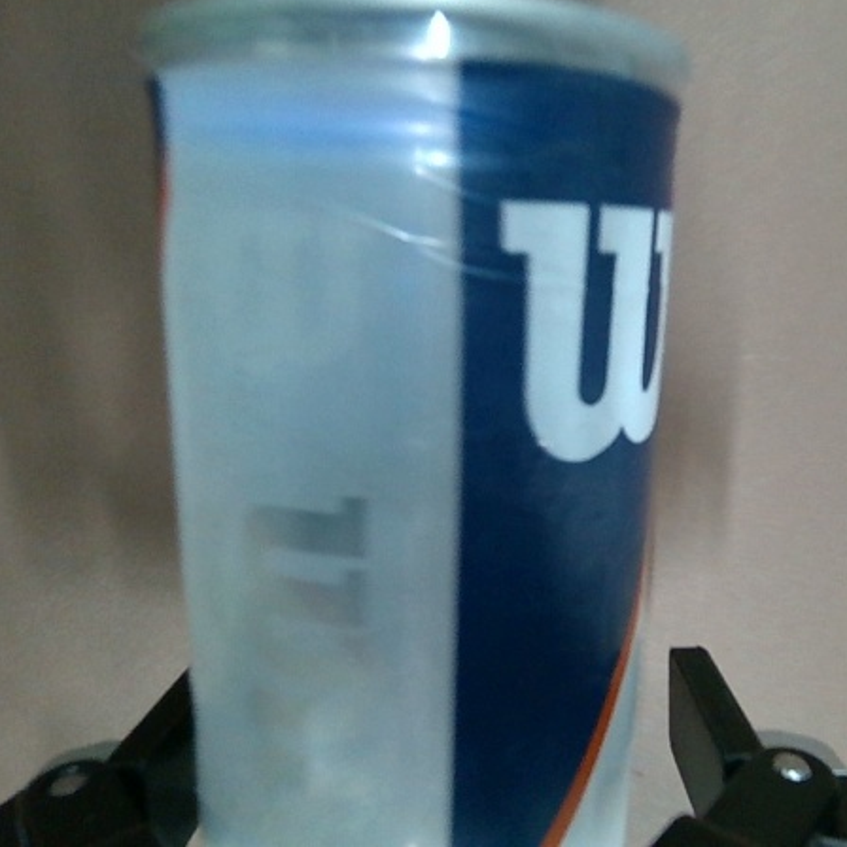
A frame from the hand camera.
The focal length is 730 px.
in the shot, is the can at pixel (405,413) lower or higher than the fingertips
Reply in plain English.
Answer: The can at pixel (405,413) is higher in the shot.
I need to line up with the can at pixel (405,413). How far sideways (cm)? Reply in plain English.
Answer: To line the gripper up with the can at pixel (405,413), it needs to move 0.3 cm to the left.
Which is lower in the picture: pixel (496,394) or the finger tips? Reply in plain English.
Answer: The finger tips are lower in the picture.
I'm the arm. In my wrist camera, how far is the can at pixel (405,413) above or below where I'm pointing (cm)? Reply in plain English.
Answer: Looking through the wrist camera, the vertical separation between the gripper's forward line and the can at pixel (405,413) is 6.5 cm up.
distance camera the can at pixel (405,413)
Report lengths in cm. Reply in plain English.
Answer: Seen from the camera, the can at pixel (405,413) lies at a depth of 9.9 cm.
